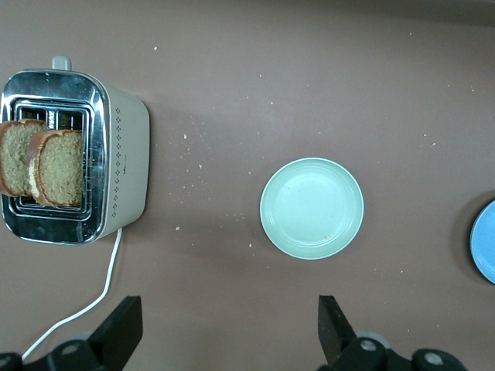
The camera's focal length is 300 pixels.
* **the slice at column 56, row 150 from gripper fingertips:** 35.4 cm
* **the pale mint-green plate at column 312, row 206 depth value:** 58.9 cm
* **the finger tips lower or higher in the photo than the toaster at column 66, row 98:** lower
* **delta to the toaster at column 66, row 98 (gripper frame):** left by 24.3 cm, up by 16.4 cm, forward by 25.9 cm
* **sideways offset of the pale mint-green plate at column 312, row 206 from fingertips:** right by 13.1 cm
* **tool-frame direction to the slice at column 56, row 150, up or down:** up
